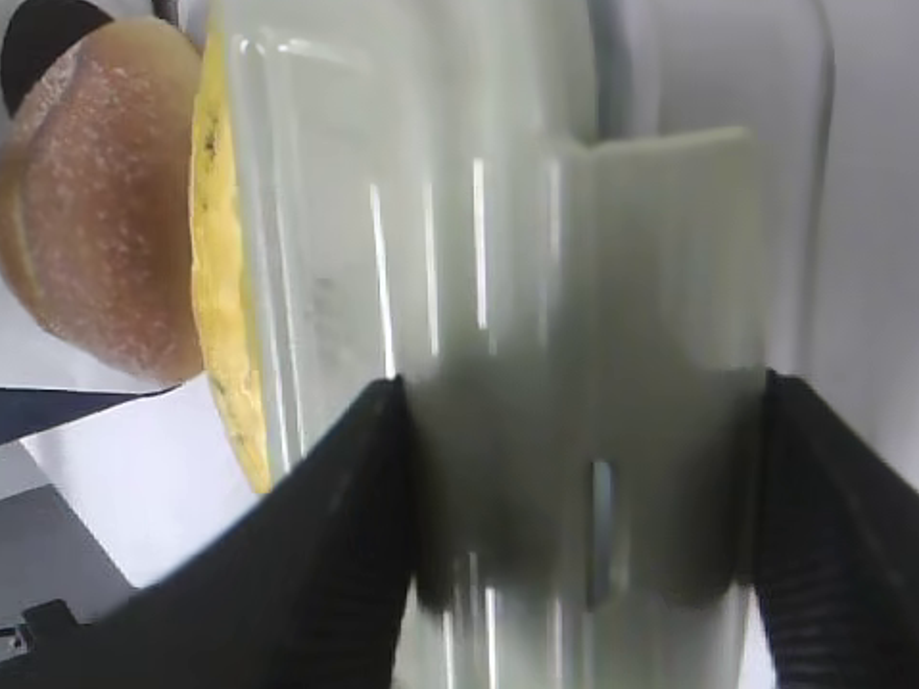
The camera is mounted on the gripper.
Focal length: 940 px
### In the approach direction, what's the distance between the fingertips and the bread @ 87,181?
14.2 centimetres

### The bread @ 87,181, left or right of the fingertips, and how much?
13.0 centimetres to the left

